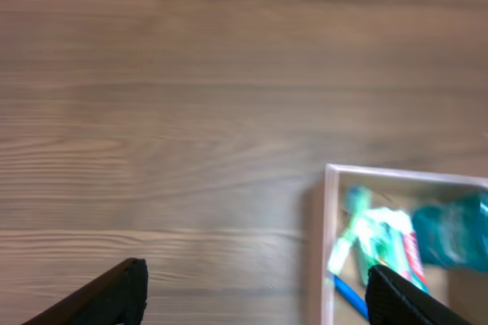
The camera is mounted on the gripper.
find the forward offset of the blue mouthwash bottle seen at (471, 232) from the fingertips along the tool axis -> around 18.4 cm
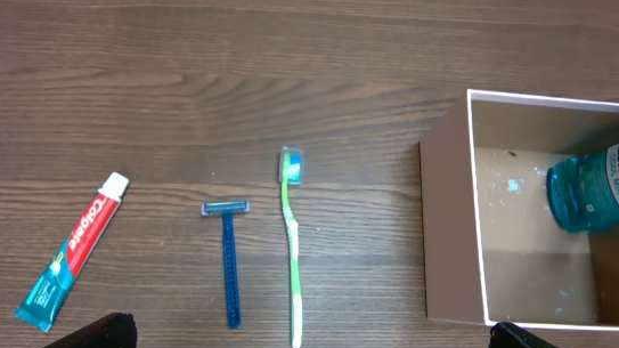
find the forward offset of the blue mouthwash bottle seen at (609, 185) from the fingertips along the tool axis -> around 23.0 cm
